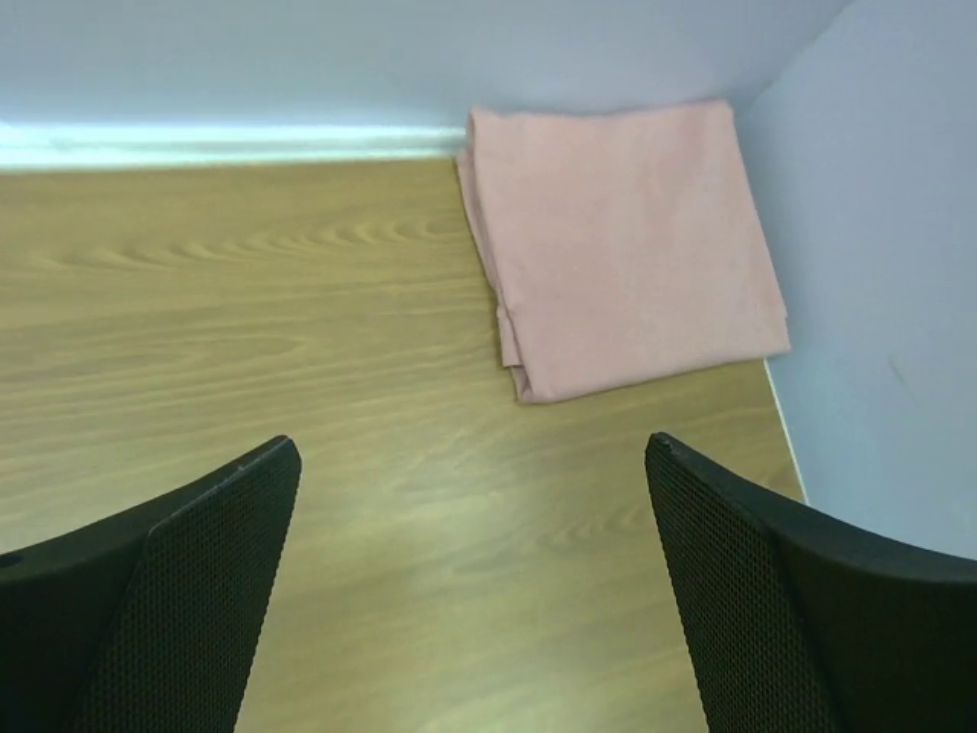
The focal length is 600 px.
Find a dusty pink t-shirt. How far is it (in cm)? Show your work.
Pixel: (626, 246)
Opposite edges: (594, 117), (651, 380)
Size in pixels = √((651 - 594)² + (380 - 117)²) = 269 px
Real size ≈ 22.2 cm
Distance from the camera = focal length × real size / size in pixels = 600 × 22.2 / 269 = 49.5 cm
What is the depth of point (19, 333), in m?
0.356
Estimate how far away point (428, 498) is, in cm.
39.3
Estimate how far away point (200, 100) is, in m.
0.401
